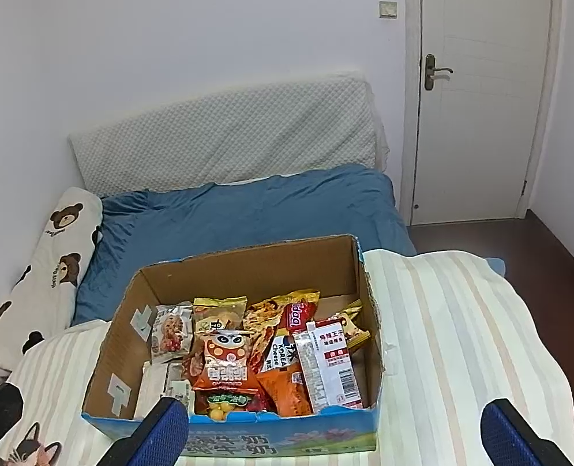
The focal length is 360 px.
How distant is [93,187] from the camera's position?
1916 mm

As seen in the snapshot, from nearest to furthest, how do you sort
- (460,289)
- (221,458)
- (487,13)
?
(221,458)
(460,289)
(487,13)

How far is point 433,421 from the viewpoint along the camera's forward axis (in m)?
0.36

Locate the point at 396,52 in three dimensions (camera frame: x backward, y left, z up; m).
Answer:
(-1.674, -0.553, 1.012)

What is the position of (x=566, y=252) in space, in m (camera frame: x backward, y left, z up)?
(-1.733, -1.782, -0.056)

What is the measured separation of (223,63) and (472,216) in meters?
1.90

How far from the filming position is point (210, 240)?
5.301 feet

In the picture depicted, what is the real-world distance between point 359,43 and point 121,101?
132.5 cm

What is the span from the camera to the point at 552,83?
5.112 feet

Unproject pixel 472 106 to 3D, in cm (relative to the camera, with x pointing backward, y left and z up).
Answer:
(-178.0, -105.9, 79.5)

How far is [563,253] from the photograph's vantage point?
1.74 meters

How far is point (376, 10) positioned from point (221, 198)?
4.313ft

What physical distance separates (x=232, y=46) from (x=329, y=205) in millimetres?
1005

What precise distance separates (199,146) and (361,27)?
3.565ft

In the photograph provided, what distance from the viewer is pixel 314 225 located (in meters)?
1.59

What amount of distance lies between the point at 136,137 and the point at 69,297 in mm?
950

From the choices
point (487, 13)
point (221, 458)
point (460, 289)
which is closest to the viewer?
point (221, 458)

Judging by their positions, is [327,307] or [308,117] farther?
[308,117]

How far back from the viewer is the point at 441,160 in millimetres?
2015

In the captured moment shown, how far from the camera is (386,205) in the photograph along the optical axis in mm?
1675

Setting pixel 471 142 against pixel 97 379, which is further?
pixel 471 142

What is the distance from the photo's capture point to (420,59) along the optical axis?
1672 mm
